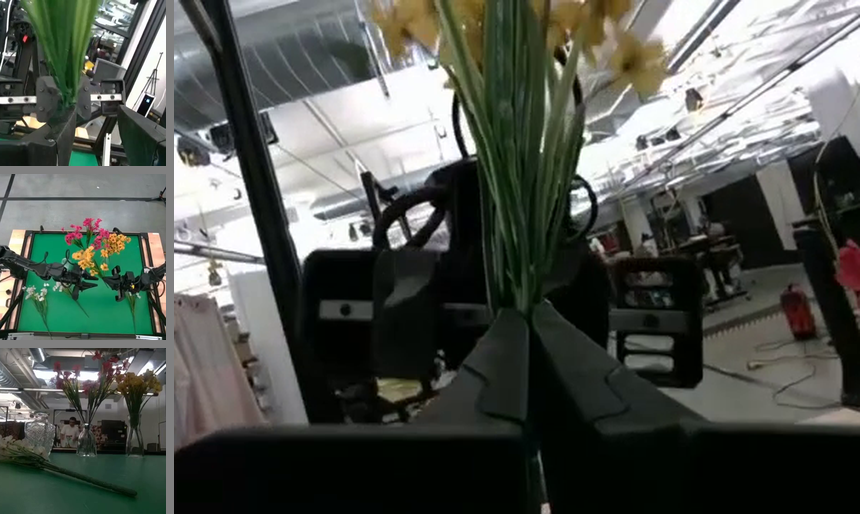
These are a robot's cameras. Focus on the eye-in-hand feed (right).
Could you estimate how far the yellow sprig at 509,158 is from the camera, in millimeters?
Somewhere near 117 mm.
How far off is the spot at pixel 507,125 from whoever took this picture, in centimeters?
That's 11.6 cm.
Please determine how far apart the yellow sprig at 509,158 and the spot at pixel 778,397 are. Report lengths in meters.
approx 3.629 m
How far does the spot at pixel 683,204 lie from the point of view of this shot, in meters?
4.941 m from the camera.
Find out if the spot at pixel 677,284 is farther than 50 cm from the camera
no
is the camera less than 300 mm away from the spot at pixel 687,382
yes
